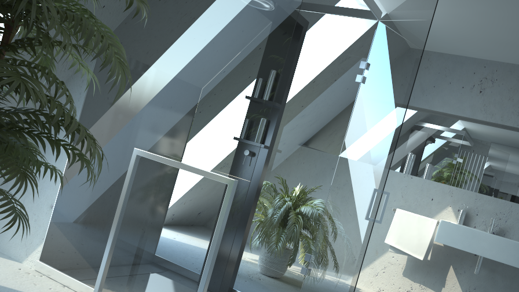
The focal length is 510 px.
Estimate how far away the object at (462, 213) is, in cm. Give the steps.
Edges: (464, 205), (459, 224)
True span ≈ 19.4 cm
Span in pixels = √((464 - 459)² + (224 - 205)²) = 20 px
Distance from the camera = focal length · true span / span in pixels = 510 · 19.4 / 20 = 494.7 cm
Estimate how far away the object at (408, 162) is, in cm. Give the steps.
Edges: (413, 153), (404, 173)
True span ≈ 22.8 cm
Span in pixels = √((413 - 404)² + (173 - 153)²) = 22 px
Distance from the camera = focal length · true span / span in pixels = 510 · 22.8 / 22 = 528.5 cm
